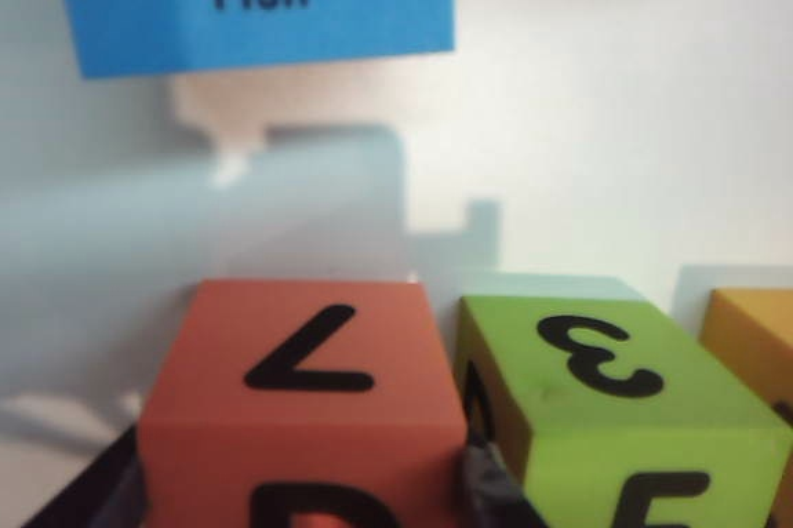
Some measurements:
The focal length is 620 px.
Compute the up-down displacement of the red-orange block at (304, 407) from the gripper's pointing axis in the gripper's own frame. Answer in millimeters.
Up 8 mm.
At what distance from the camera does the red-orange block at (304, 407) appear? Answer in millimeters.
About 92 mm.
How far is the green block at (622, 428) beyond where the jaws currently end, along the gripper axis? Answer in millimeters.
About 13 mm.
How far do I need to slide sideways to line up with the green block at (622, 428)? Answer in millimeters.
Right 55 mm.
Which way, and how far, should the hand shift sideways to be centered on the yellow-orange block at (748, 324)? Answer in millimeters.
Right 99 mm.
